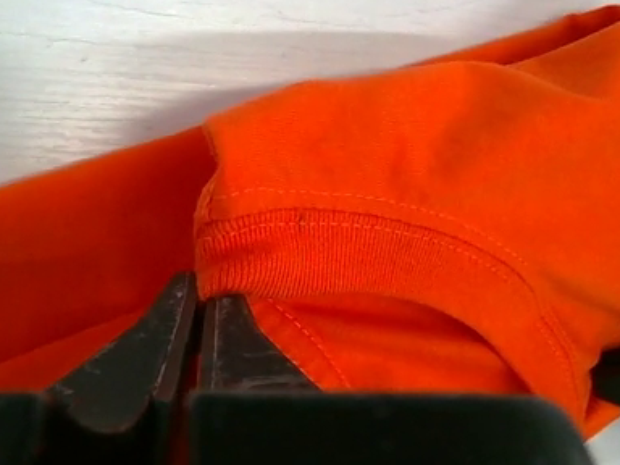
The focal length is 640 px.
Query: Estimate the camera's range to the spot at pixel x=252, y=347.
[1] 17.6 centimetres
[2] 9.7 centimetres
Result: [2] 9.7 centimetres
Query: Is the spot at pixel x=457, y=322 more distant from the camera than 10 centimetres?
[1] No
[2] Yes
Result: [2] Yes
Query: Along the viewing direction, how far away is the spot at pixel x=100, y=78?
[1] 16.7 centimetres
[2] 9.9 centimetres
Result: [1] 16.7 centimetres
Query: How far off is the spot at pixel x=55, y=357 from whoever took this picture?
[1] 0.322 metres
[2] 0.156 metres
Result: [2] 0.156 metres
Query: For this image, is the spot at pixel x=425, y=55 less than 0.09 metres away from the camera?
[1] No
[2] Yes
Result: [1] No
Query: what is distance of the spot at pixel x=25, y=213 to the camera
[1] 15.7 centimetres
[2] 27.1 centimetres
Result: [1] 15.7 centimetres
